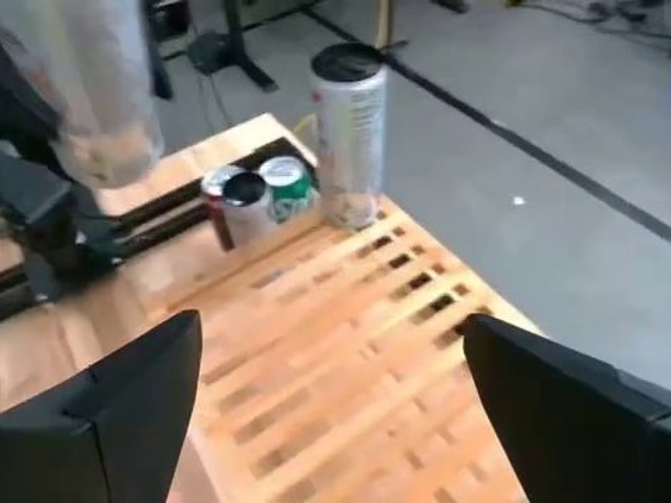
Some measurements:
the spot at pixel (605, 421) z distance from camera - 68 mm
deeper of the spot at pixel (49, 95) and the spot at pixel (617, 380) - the spot at pixel (49, 95)
the spot at pixel (306, 62) camera range - 2641 mm
the spot at pixel (647, 354) depth estimate - 1435 mm
the spot at pixel (456, 162) range from camera - 2016 mm
the spot at pixel (336, 418) depth - 327 mm
